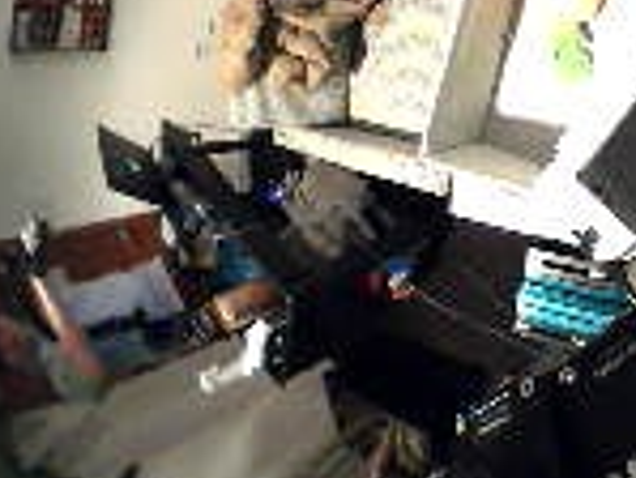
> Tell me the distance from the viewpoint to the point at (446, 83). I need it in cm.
28.4 cm
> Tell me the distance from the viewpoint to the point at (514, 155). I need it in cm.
36.7 cm
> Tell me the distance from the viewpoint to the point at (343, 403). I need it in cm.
158.3 cm
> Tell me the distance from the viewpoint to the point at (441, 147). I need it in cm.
34.1 cm
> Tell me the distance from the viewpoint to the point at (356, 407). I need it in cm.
151.2 cm
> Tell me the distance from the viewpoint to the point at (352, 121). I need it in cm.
109.9 cm
